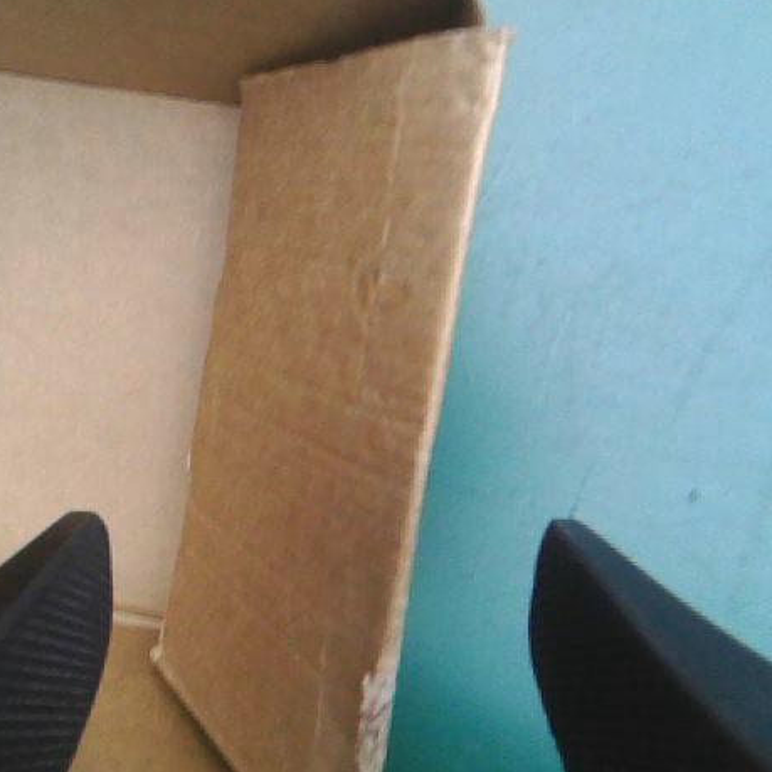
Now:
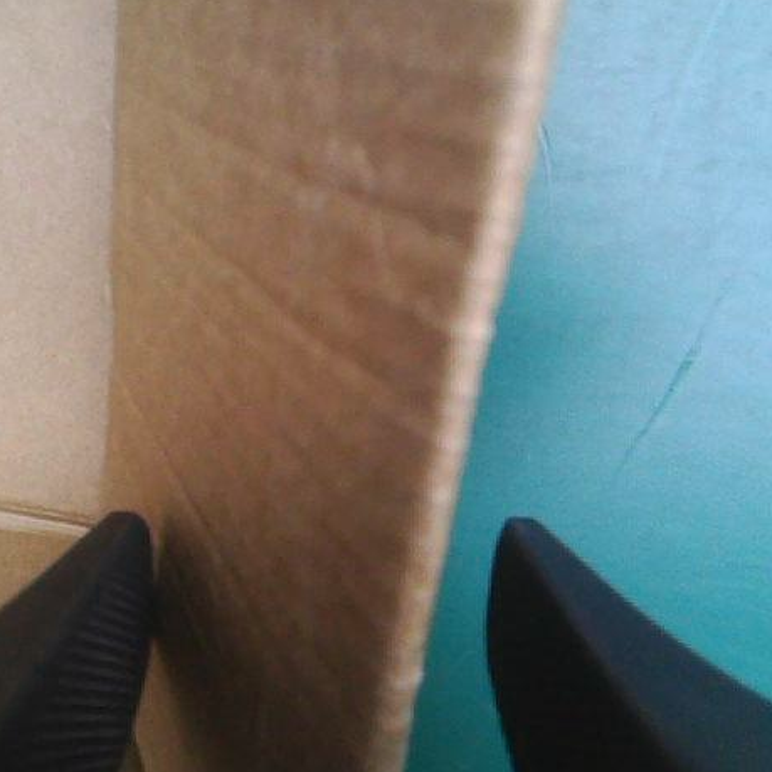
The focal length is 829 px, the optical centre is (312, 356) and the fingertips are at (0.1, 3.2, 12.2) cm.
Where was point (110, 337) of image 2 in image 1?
[188, 489]
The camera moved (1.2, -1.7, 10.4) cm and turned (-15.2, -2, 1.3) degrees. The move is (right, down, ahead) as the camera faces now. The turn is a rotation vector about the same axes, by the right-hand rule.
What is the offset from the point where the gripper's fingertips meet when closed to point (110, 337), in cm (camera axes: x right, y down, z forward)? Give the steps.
In image 1: (188, 489)
Lens distortion: small
Without the rotation = (188, 489) rotated by (15.2, 2, -1.3) degrees = (219, 270)
Disparity in x = 219 - 110 = 109 px
Pixels from centre = 219 - 312 = -93 px
Depth = (focal length * move right - pixels from centre * move ahead) / disparity = (829 * 1.2 - (-93) * 10.4) / 109 = (994.8 - (-967.2)) / 109 = 1962 / 109 = 18.0 cm
Right of the camera = (x - centre x) * depth / focal length = (110 - 312) * 18.0 / 829 = -4.4 cm
Down from the camera = (y - centre y) * depth / focal length = (337 - 356) * 18.0 / 829 = -0.4 cm
From the fingertips = (right, down, depth) - fingertips = (-4.4, -0.4, 18.0) - (0.1, 3.2, 12.2) = (-4.5, -3.6, 5.8) cm
Between the fingers? no
